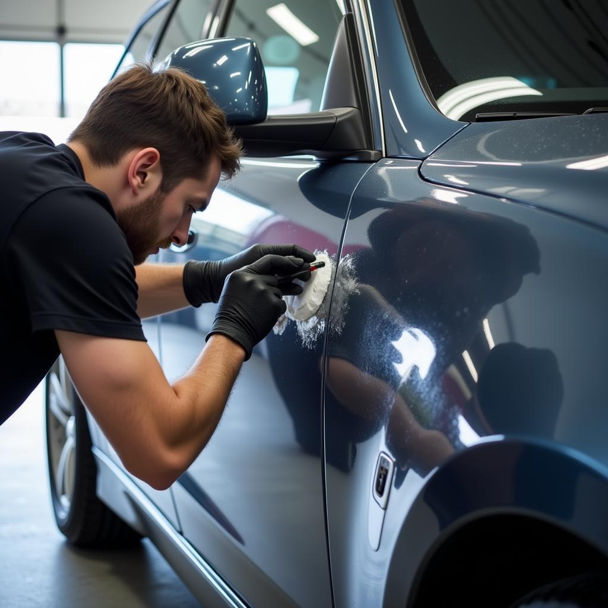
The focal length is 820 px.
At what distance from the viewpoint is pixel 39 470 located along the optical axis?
3.35 m

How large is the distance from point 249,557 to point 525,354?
2.50 feet

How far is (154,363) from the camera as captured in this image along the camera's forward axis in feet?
3.81

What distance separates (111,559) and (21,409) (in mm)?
2081

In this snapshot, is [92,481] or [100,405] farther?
[92,481]

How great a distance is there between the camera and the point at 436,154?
3.62 ft

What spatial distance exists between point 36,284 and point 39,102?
492 inches

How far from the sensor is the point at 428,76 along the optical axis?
4.12 feet

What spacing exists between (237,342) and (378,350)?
1.13 feet

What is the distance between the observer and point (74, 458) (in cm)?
244

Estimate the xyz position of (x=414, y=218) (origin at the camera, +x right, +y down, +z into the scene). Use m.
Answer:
(0.14, -0.10, 1.01)

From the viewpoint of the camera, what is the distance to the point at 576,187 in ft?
2.77

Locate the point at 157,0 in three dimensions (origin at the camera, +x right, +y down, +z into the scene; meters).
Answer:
(-0.45, -0.94, 2.54)

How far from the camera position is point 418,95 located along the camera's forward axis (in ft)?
4.03

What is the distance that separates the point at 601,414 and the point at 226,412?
820mm

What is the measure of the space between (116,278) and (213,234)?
1.53ft

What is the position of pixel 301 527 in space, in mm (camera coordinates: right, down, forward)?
(-4, 321, 1179)

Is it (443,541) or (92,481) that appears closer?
(443,541)

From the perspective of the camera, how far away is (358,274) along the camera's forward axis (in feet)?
3.52

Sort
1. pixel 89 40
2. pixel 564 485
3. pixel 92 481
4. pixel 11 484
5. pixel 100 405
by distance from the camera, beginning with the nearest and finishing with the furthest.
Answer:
pixel 564 485
pixel 100 405
pixel 92 481
pixel 11 484
pixel 89 40

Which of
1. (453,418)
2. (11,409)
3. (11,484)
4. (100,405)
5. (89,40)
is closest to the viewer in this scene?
(453,418)

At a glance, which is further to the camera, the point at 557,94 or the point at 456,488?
the point at 557,94

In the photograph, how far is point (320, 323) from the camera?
3.75ft
